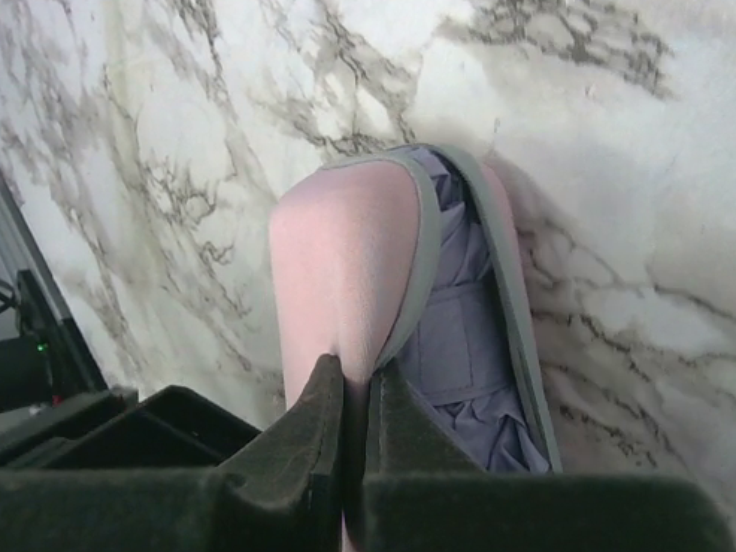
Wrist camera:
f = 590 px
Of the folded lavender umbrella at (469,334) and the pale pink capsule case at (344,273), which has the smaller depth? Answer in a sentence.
Looking at the folded lavender umbrella at (469,334) and the pale pink capsule case at (344,273), what sits nearer the lens is the pale pink capsule case.
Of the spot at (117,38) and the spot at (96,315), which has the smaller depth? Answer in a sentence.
Looking at the spot at (117,38) and the spot at (96,315), what sits nearer the lens is the spot at (117,38).
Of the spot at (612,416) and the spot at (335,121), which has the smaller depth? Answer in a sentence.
Looking at the spot at (612,416) and the spot at (335,121), what sits nearer the lens is the spot at (612,416).
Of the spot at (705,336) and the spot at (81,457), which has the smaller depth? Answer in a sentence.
Looking at the spot at (705,336) and the spot at (81,457), what sits nearer the lens is the spot at (705,336).
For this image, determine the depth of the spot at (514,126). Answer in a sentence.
The spot at (514,126) has a depth from the camera of 16.7 centimetres.
